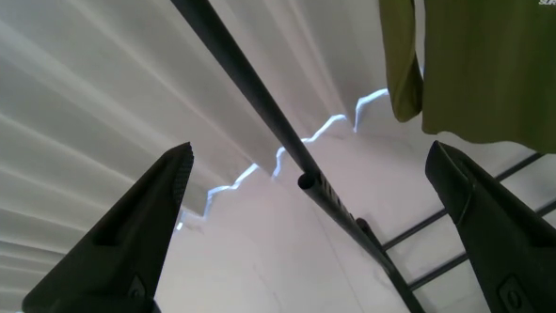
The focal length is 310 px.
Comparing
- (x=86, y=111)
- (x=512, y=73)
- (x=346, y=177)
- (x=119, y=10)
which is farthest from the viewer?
(x=346, y=177)

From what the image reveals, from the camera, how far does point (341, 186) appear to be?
1.187m

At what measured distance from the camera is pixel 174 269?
1.333 meters

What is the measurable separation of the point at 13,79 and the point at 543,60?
1.095m

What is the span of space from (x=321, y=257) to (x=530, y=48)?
0.872 m

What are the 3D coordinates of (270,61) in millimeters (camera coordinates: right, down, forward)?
(-24, -316, 1019)

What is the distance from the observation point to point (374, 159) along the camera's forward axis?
3.885 feet

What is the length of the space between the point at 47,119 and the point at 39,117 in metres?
0.019

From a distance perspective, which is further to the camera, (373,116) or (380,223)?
(373,116)

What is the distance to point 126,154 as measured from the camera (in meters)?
1.073

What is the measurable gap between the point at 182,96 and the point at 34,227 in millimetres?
767

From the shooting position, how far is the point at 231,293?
116.1 centimetres

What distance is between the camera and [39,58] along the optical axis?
758 mm

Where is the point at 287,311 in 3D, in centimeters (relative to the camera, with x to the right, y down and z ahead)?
(3.4, 54.0, 104.4)

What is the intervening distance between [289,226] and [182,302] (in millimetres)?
542

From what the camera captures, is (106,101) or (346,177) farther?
(346,177)

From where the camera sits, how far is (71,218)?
3.824ft

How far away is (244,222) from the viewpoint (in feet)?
4.270

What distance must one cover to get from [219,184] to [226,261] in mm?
347

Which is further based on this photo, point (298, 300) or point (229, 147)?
point (229, 147)

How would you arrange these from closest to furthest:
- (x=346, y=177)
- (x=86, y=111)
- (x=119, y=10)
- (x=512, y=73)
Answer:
(x=512, y=73), (x=119, y=10), (x=86, y=111), (x=346, y=177)

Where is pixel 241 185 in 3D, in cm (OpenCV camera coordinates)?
(-16.7, 13.5, 140.7)

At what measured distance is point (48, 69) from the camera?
784 millimetres
